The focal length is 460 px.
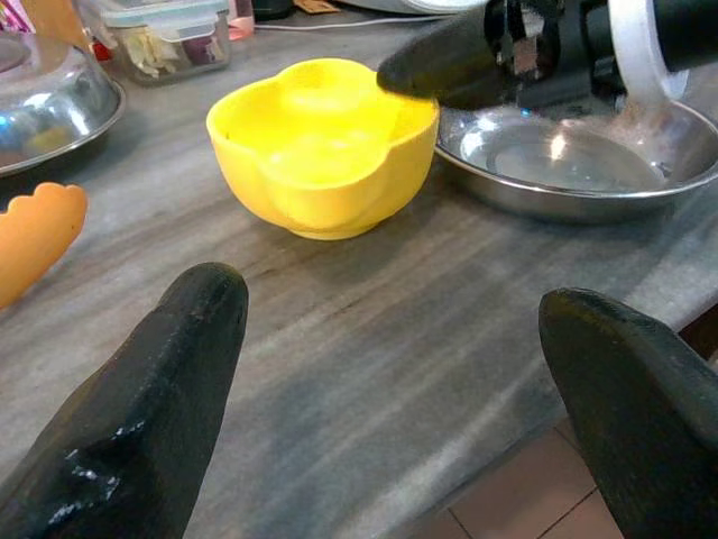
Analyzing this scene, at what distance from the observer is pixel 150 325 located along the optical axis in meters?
0.07

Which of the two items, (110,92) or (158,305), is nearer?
(158,305)

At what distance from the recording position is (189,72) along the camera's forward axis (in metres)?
0.42

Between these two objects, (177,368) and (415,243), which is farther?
(415,243)

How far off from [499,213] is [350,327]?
110 mm

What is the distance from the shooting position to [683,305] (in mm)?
188

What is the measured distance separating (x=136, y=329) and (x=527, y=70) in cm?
16.1

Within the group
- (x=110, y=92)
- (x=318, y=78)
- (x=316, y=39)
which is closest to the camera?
(x=318, y=78)

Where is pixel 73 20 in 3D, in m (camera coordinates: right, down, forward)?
(-0.238, -0.200, 0.364)

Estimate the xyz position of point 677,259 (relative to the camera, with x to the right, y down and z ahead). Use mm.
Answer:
(144, -3, 211)

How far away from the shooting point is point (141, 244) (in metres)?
0.23

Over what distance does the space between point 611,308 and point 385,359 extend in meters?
0.10

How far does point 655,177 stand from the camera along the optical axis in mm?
252

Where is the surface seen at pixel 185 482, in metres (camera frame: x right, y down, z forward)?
(-0.028, 0.033, 0.069)

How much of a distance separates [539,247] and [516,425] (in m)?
0.10

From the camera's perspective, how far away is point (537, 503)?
0.81 meters

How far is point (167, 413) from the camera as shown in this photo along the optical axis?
0.199 ft

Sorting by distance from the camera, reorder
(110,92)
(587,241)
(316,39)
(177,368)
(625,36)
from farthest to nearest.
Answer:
1. (316,39)
2. (110,92)
3. (587,241)
4. (625,36)
5. (177,368)

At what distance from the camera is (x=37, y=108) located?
0.26 meters

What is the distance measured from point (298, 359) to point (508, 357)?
0.261ft

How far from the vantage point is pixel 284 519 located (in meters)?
0.13

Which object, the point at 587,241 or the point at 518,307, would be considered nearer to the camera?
the point at 518,307

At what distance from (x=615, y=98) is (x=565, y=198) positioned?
0.165ft
